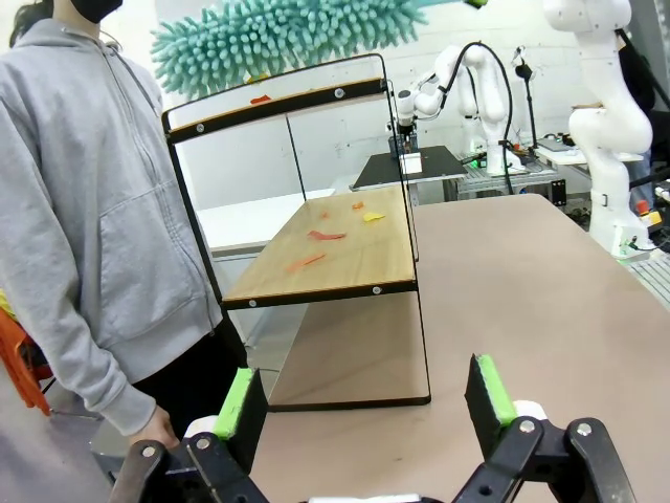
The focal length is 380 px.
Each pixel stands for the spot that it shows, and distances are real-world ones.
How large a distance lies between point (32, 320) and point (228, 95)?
1.121 feet

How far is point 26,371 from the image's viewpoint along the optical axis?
1262mm

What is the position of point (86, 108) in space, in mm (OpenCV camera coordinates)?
(-347, -207, 420)

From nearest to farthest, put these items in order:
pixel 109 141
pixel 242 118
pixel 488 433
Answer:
pixel 488 433, pixel 242 118, pixel 109 141

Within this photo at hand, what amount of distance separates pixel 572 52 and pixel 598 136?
3.093 m

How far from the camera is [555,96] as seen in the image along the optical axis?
2988 millimetres

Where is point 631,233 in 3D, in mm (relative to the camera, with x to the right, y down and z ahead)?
(796, -65, 801)

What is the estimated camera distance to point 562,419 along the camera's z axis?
326mm

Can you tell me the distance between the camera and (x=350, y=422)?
40.0 centimetres

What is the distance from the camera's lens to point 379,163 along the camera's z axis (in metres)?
2.503

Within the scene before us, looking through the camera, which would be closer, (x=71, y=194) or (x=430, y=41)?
(x=71, y=194)

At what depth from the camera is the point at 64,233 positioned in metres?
0.416

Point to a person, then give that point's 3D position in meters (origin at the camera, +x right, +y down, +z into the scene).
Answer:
[95, 189], at (-0.328, -0.093, 0.442)

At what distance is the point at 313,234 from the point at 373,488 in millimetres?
335

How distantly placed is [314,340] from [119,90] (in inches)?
20.38

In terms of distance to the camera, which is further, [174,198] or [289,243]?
[174,198]

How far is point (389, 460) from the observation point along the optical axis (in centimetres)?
34.1

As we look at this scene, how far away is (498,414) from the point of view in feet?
0.331
